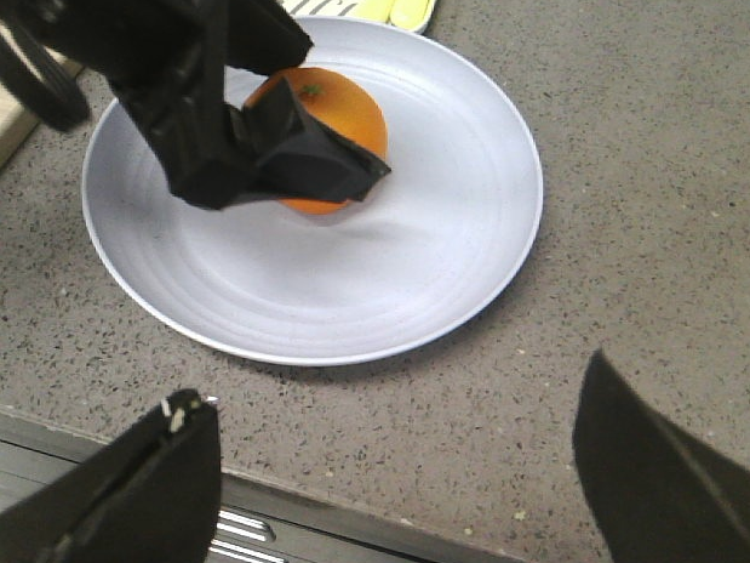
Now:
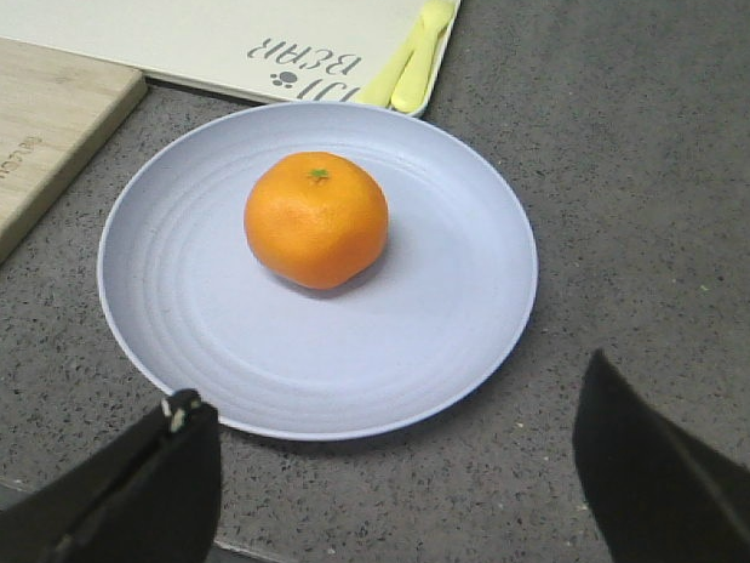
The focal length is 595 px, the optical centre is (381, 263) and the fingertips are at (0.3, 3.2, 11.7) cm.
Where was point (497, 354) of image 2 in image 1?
[498, 282]
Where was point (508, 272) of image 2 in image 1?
[512, 198]
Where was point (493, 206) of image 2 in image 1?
[498, 130]
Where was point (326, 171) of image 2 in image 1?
[320, 87]
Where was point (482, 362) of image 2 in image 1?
[483, 289]
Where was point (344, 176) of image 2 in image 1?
[340, 93]
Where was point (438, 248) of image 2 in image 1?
[439, 171]
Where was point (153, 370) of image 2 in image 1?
[145, 297]
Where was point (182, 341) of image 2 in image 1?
[174, 268]
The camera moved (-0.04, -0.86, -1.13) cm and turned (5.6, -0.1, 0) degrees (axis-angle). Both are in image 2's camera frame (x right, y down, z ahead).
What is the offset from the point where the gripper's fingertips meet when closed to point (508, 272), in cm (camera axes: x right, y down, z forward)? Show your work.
In image 1: (512, 198)
Lens distortion: small
With the camera's turn undone = (512, 198) rotated by (-5.6, 0.1, 0) degrees = (512, 256)
Parallax in y = 256 − 272 = -16 px
Pixels from centre = 256 − 263 = -7 px
Depth = (focal length × move down − pixels from centre × move ahead) / parallax = (595 × (-0.86) − (-7) × (-1.13)) / (-16) = (-511.7 − 7.91) / (-16) = -519.61 / (-16) = 32.5 cm
Right of the camera = (x − centre x) × depth / focal length = (508 − 381) × 32.5 / 595 = 6.9 cm
Down from the camera = (y − centre y) × depth / focal length = (272 − 263) × 32.5 / 595 = 0.5 cm
Offset = (right, down, depth) − fingertips = (6.9, 0.5, 32.5) − (0.3, 3.2, 11.7) = (6.6, -2.7, 20.8) cm
Is that point where the fingertips would close? no
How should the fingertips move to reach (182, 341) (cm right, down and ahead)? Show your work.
In image 1: (174, 268)
Lens distortion: small
With the camera's turn undone = (174, 268) rotated by (-5.6, 0.1, 0) degrees = (174, 326)
Parallax in y = 326 − 341 = -15 px
Pixels from centre = 326 − 263 = 63 px
Depth = (focal length × move down − pixels from centre × move ahead) / parallax = (595 × (-0.86) − 63 × (-1.13)) / (-15) = (-511.7 − (-71.19)) / (-15) = -440.51 / (-15) = 29.4 cm
Right of the camera = (x − centre x) × depth / focal length = (182 − 381) × 29.4 / 595 = -9.8 cm
Down from the camera = (y − centre y) × depth / focal length = (341 − 263) × 29.4 / 595 = 3.9 cm
Offset = (right, down, depth) − fingertips = (-9.8, 3.9, 29.4) − (0.3, 3.2, 11.7) = (-10.1, 0.7, 17.7) cm
Is that point where the fingertips would close? no
